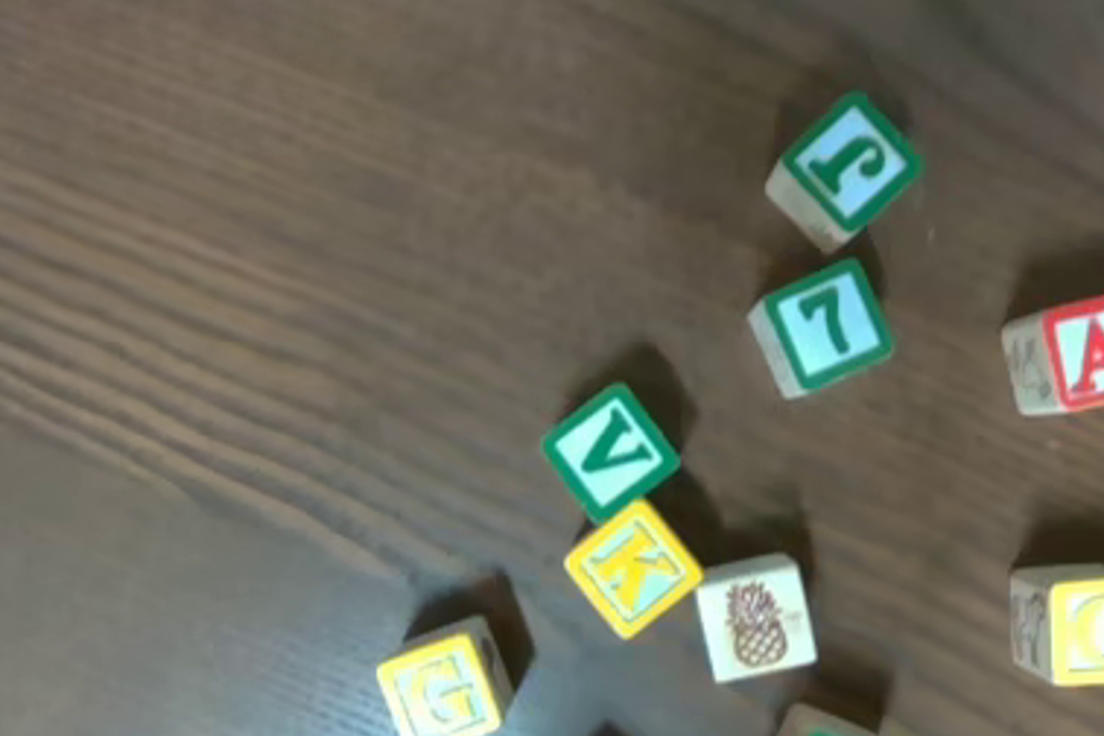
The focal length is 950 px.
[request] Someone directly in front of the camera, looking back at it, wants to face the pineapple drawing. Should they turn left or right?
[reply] Left.
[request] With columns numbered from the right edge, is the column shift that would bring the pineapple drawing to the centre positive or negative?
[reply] Positive.
